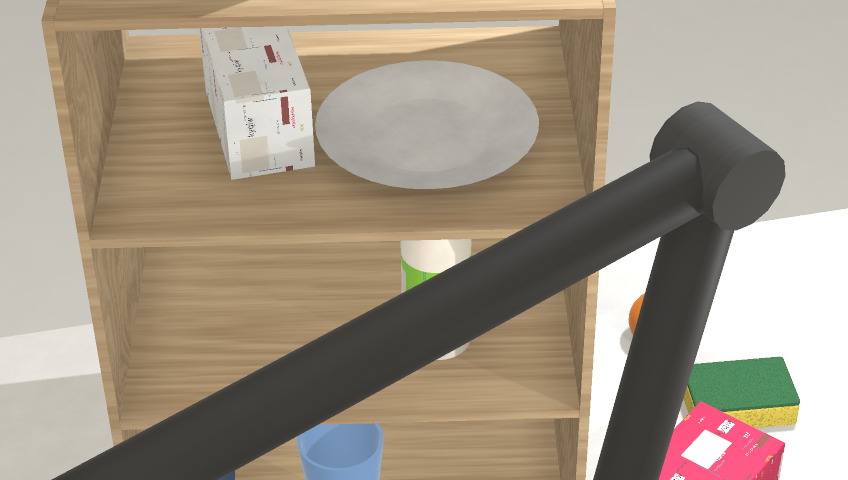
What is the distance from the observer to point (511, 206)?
136.9 centimetres

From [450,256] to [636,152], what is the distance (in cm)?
199.8

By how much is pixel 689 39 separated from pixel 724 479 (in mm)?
2229

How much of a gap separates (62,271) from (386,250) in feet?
5.335

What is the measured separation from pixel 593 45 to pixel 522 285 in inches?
12.85

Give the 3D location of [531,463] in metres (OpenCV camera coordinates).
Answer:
(0.102, 0.211, 1.687)

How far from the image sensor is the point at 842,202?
10.737 feet

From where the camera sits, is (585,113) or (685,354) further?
(585,113)

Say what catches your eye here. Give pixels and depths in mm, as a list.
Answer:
- sponge (746, 390): 1728 mm
- box (258, 99): 1359 mm

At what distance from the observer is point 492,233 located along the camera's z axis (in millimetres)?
1349

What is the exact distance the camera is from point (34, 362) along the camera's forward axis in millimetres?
1819

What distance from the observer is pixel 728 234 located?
1105 mm

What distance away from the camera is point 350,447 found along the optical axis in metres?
1.610

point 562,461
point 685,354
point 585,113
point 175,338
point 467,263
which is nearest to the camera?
point 467,263

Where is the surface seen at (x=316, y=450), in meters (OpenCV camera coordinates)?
(-0.096, 0.189, 1.599)

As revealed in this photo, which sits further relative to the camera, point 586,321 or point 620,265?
point 620,265

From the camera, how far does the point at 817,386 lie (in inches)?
69.99

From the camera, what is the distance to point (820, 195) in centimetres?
329.0
